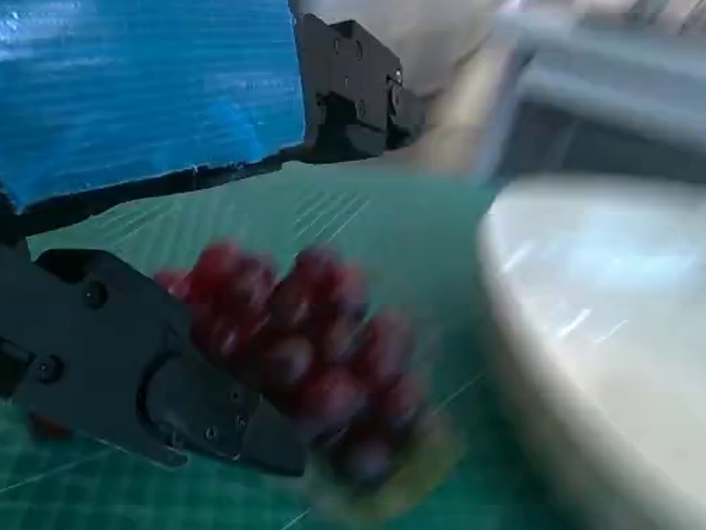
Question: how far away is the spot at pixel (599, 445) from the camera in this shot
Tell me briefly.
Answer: Maybe 177 millimeters.

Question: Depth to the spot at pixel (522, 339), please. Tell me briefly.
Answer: About 206 millimeters from the camera.

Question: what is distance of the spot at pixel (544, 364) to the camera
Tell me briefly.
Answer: Somewhere near 194 millimeters.

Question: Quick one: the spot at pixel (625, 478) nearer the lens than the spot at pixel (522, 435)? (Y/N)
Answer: Y

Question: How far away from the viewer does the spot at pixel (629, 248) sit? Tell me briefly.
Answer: 344 millimeters.

